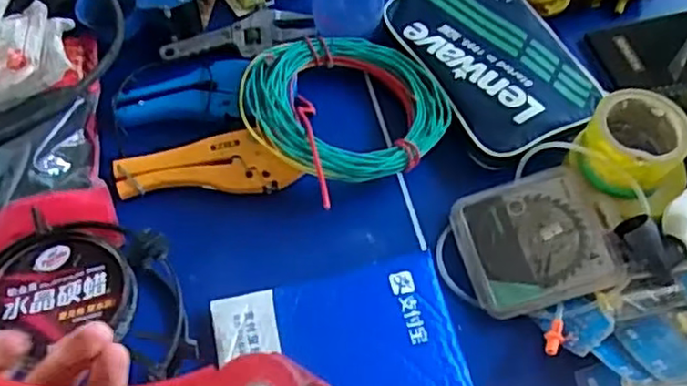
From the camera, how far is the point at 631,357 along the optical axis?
2.092 ft

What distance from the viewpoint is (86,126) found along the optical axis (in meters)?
0.769

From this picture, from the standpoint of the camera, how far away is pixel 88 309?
0.542m

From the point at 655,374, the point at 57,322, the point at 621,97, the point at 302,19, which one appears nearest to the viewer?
the point at 57,322

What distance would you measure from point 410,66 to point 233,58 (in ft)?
0.720

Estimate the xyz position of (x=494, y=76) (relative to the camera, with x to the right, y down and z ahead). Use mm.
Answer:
(179, -138, 800)

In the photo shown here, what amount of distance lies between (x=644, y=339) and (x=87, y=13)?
2.471 feet

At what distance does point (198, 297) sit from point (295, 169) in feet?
0.577

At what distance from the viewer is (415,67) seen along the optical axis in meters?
0.824

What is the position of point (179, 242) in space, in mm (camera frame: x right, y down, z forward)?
(-178, 54, 727)

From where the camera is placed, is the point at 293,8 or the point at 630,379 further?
the point at 293,8

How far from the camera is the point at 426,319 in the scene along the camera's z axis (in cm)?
65.2

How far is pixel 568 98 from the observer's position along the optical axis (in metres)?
0.791

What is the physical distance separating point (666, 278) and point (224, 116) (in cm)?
50.7

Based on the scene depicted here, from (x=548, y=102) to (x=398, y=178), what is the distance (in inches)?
7.76

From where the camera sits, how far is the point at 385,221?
2.447ft

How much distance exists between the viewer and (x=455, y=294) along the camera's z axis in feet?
2.284

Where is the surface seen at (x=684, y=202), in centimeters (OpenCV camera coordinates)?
(34.4, 1.0, 67.9)

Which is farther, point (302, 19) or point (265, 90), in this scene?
point (302, 19)

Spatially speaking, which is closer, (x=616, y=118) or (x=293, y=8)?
(x=616, y=118)

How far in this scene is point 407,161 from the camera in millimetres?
741

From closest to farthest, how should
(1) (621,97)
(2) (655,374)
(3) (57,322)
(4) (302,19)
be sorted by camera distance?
(3) (57,322) → (2) (655,374) → (1) (621,97) → (4) (302,19)

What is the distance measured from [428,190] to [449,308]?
0.469 feet
